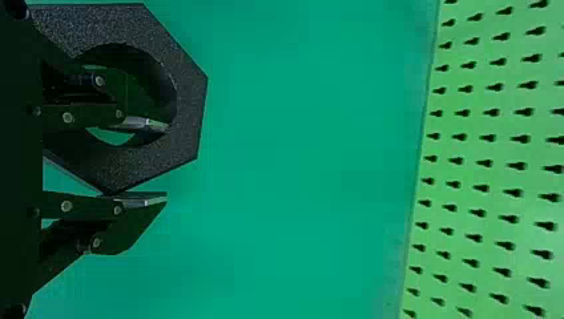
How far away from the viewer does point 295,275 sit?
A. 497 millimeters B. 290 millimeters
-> A
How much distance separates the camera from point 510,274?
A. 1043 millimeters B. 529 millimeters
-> B
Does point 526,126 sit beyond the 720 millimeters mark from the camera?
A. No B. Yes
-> A
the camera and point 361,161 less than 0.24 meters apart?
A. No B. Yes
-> A
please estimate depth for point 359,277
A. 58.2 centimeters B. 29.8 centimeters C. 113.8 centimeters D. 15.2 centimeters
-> A
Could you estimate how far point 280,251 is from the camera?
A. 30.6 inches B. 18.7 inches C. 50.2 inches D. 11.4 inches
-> B
